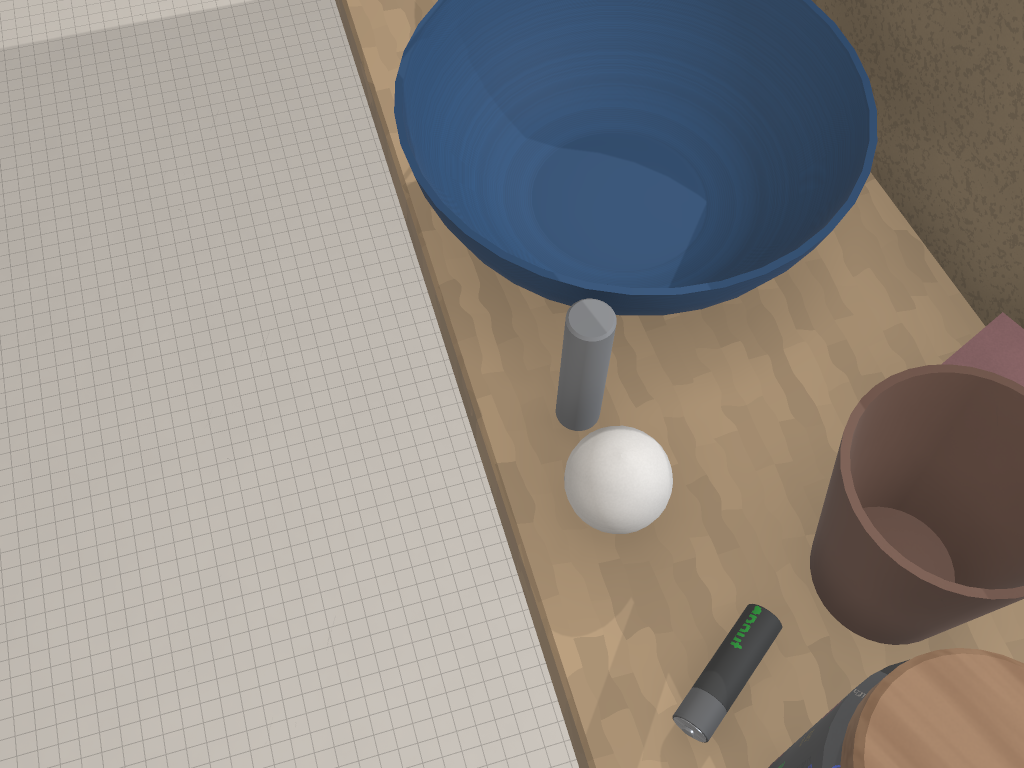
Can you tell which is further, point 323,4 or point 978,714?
point 323,4

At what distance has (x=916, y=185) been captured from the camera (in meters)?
0.484

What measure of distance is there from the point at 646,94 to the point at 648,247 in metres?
0.082

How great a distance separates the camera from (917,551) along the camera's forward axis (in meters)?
0.417

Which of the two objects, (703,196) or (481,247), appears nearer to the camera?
(481,247)

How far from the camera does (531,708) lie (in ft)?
3.566

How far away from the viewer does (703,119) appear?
511 mm

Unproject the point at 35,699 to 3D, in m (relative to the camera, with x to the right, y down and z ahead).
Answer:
(-0.461, 0.306, 1.083)

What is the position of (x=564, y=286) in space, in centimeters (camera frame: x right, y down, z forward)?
(1.9, -3.5, 40.0)

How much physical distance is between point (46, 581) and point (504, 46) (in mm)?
872

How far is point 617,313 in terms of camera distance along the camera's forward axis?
42.1 centimetres

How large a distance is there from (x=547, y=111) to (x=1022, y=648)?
29.8 cm

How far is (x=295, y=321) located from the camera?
1.302 metres

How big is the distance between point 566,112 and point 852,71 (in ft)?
0.425

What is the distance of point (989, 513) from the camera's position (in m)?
0.391

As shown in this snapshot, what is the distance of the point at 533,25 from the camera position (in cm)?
50.2

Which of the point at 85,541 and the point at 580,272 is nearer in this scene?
the point at 580,272
